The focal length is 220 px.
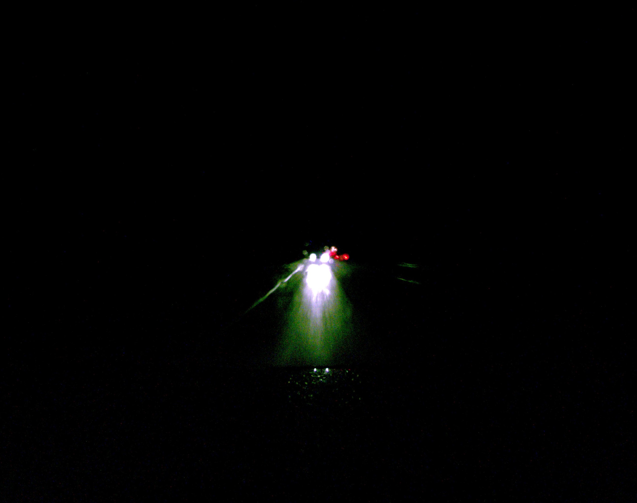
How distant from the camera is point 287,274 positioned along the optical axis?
582 inches

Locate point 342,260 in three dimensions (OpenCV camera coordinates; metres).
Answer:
(3.49, 0.98, 34.69)

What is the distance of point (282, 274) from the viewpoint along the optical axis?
14.7 metres

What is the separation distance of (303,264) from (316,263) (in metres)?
5.59

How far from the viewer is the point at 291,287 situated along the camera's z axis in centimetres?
1036

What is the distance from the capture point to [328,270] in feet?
63.4

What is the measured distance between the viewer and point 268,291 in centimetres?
884

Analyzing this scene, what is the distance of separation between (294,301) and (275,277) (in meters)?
5.05

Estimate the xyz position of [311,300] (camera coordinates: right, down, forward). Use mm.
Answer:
(-303, 1618, 7813)

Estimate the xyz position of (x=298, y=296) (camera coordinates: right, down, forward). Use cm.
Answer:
(-81, 161, 844)

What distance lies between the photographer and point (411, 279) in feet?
44.7

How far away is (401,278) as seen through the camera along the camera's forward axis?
13834 millimetres

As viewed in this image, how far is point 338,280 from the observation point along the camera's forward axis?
12.8 m

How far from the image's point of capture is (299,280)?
43.3 ft
